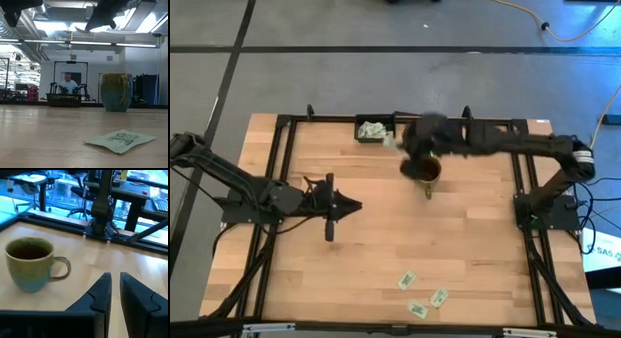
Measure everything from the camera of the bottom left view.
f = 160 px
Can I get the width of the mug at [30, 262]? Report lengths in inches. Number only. 4.0
